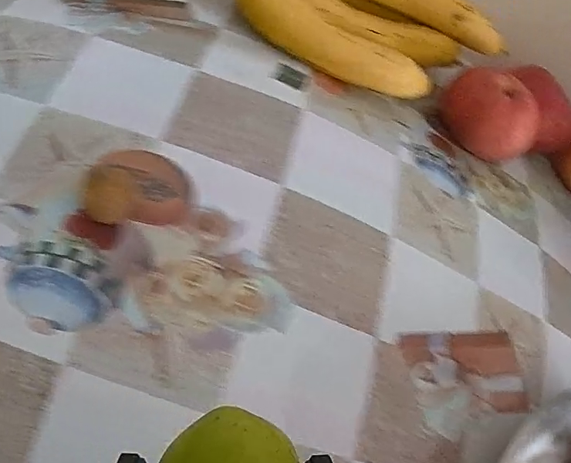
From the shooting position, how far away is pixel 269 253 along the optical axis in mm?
226

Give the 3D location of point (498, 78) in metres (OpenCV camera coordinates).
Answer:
(0.155, -0.117, 0.310)

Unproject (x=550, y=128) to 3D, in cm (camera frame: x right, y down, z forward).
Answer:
(22.2, -9.8, 35.0)

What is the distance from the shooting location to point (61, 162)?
20.9cm

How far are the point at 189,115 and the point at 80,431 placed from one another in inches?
6.65

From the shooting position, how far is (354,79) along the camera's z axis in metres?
0.306

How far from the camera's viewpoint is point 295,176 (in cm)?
25.4

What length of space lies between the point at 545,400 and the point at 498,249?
103 mm

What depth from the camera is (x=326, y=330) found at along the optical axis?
0.714 ft

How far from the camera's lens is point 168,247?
20.8 cm

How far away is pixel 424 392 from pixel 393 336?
0.033m

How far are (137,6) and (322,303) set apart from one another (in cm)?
23.1

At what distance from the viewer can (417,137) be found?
1.043ft

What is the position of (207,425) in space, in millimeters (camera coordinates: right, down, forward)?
(-18, 45, 103)

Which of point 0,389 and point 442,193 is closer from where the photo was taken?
point 0,389

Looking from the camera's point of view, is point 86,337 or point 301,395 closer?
point 86,337

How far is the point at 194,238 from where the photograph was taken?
215 millimetres

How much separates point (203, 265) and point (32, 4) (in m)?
0.217

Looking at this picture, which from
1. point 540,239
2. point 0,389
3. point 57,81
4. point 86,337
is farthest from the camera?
point 540,239

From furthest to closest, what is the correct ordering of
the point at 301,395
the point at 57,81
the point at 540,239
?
the point at 540,239 → the point at 57,81 → the point at 301,395

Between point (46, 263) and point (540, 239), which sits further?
point (540, 239)

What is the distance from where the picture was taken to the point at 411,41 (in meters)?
0.325
